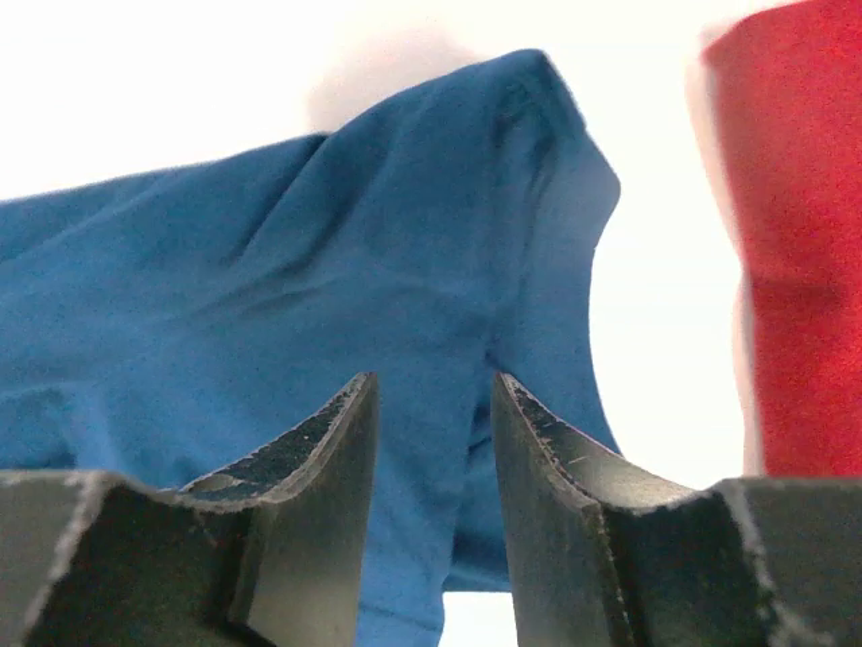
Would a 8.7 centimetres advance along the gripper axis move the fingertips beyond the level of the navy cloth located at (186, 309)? yes
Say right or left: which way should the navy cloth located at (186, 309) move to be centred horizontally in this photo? right
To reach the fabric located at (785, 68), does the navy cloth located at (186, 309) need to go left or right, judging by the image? right
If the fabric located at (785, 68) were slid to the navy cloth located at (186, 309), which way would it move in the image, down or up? down
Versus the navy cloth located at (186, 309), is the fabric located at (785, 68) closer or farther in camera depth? closer
